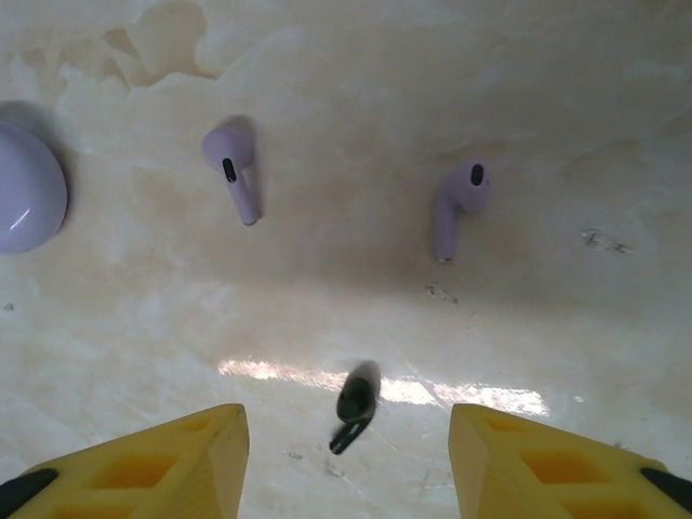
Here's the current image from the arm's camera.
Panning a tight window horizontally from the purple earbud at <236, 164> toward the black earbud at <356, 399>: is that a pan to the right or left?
right

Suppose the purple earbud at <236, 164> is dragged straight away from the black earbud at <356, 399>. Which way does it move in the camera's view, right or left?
left

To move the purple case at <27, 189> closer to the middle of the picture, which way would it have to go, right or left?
right

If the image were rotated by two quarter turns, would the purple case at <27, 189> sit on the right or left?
right

